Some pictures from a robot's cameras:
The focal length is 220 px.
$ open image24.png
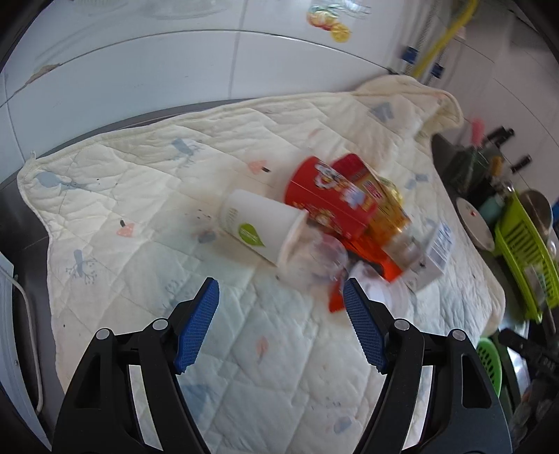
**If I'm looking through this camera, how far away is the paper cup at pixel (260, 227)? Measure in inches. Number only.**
8.6

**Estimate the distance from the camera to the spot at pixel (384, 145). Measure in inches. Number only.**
13.3

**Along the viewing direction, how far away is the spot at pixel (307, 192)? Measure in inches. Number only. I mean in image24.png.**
9.8

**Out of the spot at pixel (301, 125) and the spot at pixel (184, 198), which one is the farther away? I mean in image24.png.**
spot at pixel (301, 125)

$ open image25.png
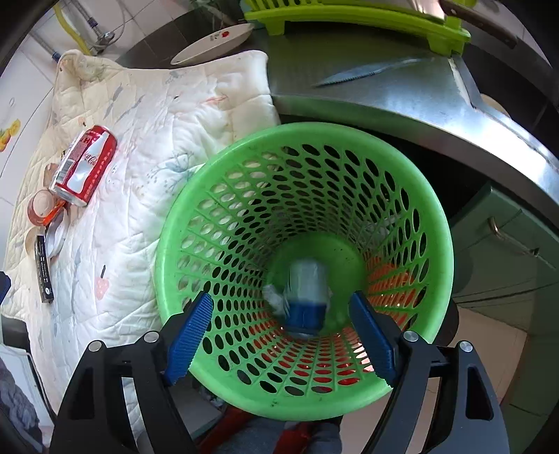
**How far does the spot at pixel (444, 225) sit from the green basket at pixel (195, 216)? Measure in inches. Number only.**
9.6

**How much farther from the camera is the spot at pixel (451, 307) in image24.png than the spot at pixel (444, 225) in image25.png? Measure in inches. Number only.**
4.9

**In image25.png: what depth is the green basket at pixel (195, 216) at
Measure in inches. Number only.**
8.9

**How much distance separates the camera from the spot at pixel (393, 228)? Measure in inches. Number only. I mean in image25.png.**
8.6

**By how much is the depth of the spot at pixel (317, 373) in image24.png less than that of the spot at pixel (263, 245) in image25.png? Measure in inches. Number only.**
7.1

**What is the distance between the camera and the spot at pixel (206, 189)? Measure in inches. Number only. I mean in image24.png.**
11.2

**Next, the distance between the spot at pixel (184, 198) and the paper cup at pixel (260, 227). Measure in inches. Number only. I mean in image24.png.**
5.0

